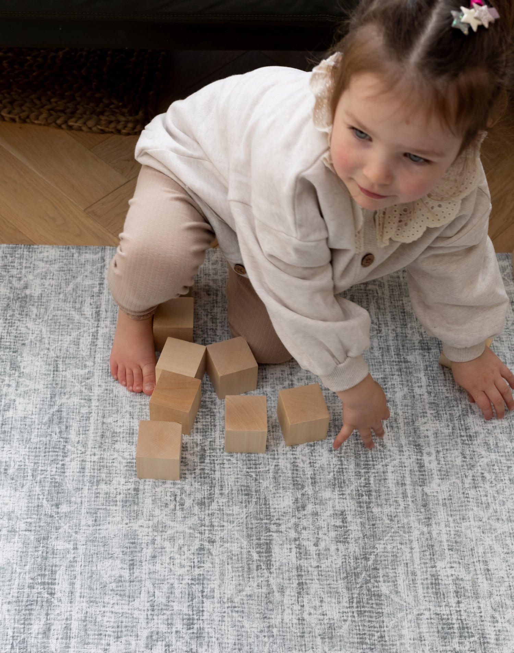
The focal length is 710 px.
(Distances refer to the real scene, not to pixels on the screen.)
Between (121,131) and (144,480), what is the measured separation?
0.74 meters

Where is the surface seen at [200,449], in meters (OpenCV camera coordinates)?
(-0.08, 0.18, 1.02)

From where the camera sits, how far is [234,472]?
1.01 meters

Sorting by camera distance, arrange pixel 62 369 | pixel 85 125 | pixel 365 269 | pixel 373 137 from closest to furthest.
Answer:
1. pixel 373 137
2. pixel 365 269
3. pixel 62 369
4. pixel 85 125

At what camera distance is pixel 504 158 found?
56.5 inches

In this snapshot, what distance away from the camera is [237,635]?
2.90 feet

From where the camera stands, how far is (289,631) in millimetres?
893

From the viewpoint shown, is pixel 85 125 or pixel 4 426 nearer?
pixel 4 426

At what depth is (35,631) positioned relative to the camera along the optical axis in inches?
34.4

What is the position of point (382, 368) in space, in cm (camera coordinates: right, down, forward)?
(20, 7, 112)

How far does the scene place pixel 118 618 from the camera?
886 mm

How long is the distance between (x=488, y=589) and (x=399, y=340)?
1.30 feet

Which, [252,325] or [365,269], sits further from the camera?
[252,325]

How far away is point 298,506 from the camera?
0.98m

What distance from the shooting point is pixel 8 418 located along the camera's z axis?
1.03 metres

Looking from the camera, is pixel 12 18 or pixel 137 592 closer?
pixel 137 592

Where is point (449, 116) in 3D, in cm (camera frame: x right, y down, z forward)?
(17, -19, 63)

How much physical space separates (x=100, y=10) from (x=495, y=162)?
0.80m

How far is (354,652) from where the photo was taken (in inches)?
34.7

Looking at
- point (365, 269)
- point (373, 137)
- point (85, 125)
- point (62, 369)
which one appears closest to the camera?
point (373, 137)

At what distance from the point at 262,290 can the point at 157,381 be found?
0.81ft

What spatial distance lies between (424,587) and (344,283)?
0.41 metres

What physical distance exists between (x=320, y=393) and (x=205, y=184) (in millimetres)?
338
